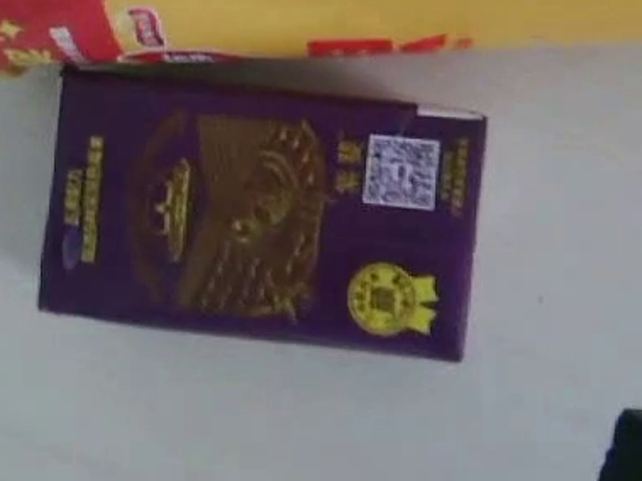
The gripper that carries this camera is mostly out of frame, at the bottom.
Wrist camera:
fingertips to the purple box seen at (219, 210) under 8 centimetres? Yes.
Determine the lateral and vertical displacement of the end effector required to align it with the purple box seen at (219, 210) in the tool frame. Left by 0.7 centimetres / up by 2.2 centimetres.
